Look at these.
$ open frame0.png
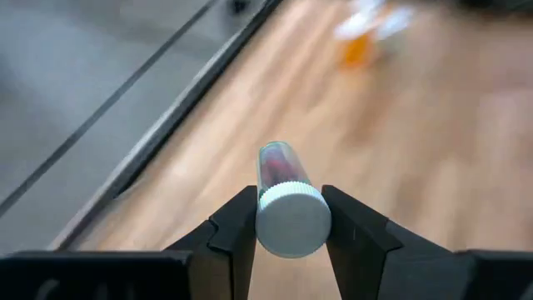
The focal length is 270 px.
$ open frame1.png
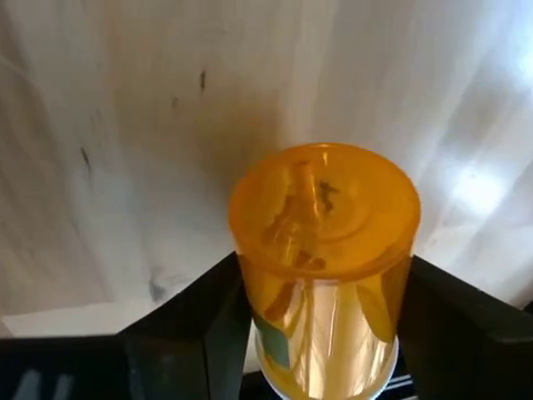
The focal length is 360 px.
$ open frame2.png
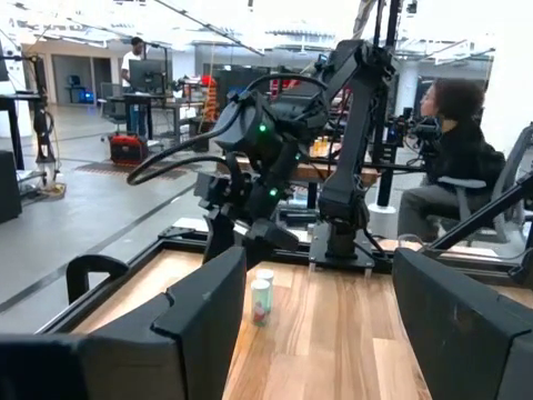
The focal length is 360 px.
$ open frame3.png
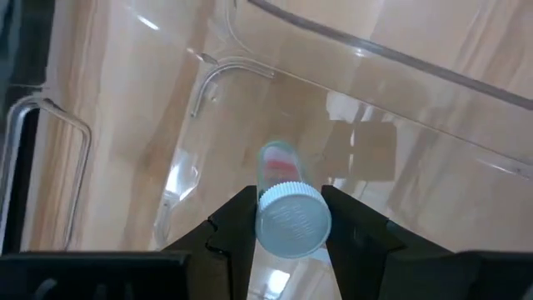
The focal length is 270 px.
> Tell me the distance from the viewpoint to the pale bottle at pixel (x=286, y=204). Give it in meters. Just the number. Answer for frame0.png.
0.086
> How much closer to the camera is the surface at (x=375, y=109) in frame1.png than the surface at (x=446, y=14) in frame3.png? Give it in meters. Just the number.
0.046
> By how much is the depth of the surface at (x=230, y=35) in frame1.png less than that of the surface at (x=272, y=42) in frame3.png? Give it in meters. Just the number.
0.082
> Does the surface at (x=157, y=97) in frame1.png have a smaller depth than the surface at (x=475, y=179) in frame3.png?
Yes.
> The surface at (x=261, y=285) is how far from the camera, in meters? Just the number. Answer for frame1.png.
0.074
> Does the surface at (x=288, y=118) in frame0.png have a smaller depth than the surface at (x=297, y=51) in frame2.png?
Yes.
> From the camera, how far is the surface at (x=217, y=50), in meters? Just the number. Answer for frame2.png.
4.820
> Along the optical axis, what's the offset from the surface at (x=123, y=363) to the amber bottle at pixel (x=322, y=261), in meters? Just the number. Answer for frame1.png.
0.031
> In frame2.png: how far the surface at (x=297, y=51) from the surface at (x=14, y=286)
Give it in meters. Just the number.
3.924
